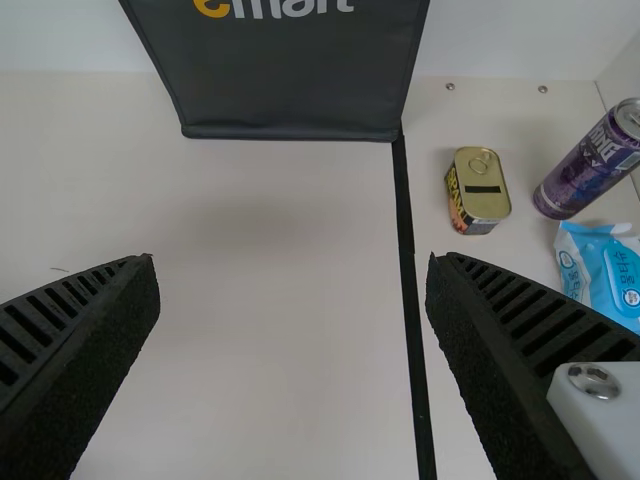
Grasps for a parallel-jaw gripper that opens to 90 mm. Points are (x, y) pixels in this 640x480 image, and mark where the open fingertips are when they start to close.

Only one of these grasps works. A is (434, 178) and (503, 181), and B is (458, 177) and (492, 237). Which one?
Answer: A

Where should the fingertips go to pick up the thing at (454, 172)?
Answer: [[444, 212], [502, 234]]

